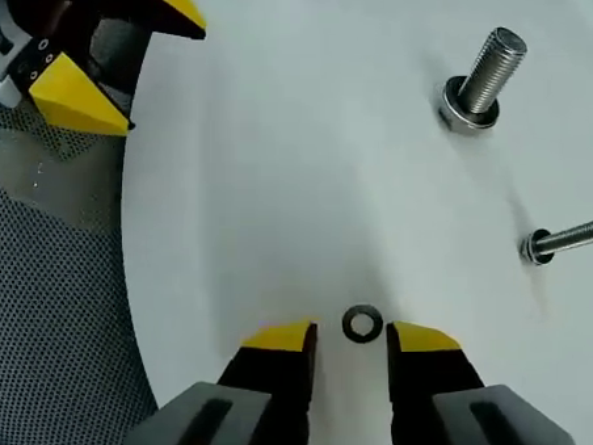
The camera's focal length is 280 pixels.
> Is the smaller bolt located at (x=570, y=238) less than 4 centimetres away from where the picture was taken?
no
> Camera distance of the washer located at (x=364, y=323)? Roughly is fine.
12 centimetres
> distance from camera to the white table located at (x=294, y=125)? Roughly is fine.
15 centimetres
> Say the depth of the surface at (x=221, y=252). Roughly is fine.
14 centimetres
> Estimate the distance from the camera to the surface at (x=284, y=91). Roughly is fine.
16 centimetres
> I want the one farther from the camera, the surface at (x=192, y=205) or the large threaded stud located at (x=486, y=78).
the surface at (x=192, y=205)
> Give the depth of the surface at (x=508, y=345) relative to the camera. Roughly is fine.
11 centimetres
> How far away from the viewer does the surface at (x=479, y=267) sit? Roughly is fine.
12 centimetres
